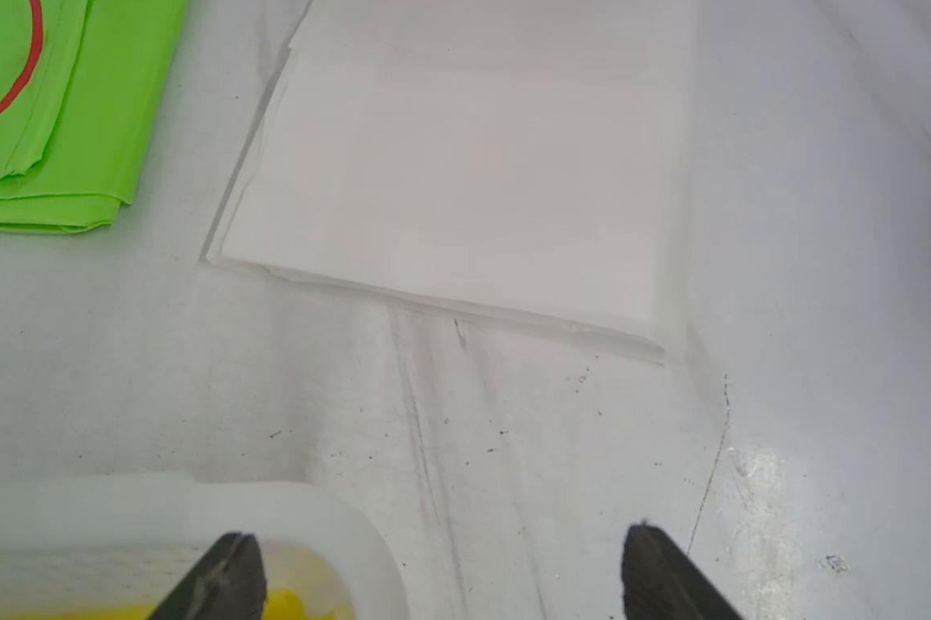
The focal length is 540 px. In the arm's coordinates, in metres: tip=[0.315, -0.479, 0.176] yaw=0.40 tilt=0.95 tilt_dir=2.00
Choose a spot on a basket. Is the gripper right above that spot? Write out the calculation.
Basket: pixel (2, 516)
Going straight down, the gripper lands at: (437, 545)
Gap right in the picture ≈ -0.125 m
Gap up in the picture ≈ 0.008 m
Picture right, in the arm's axes = (cos(yaw), sin(yaw)) = (cos(0.40), sin(0.40)) = (0.921, 0.389)
Picture up, in the arm's axes = (-sin(yaw), cos(yaw)) = (-0.389, 0.921)
Move = gap right × picture right + gap up × picture up = -0.125 × (0.921, 0.389) + 0.008 × (-0.389, 0.921) = (-0.118, -0.041) m
Target = tip + move = (0.315, -0.479) + (-0.118, -0.041) = (0.197, -0.520) m
Distance to move = √((-0.118)² + (-0.041)²) = 0.125 m
Lined up (within 0.02 m)? 0.125 ≥ 0.02, so no
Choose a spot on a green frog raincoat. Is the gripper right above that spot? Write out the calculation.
Green frog raincoat: pixel (2, 91)
Going straight down, the gripper lands at: (437, 545)
Gap right in the picture ≈ -0.257 m
Gap up in the picture ≈ 0.228 m
Picture right, in the arm's axes = (cos(yaw), sin(yaw)) = (cos(0.40), sin(0.40)) = (0.921, 0.389)
Picture up, in the arm's axes = (-sin(yaw), cos(yaw)) = (-0.389, 0.921)
Move = gap right × picture right + gap up × picture up = -0.257 × (0.921, 0.389) + 0.228 × (-0.389, 0.921) = (-0.325, 0.110) m
Target = tip + move = (0.315, -0.479) + (-0.325, 0.110) = (-0.010, -0.369) m
Distance to move = √((-0.325)² + 0.110²) = 0.343 m
Lined up (within 0.02 m)? 0.343 ≥ 0.02, so no
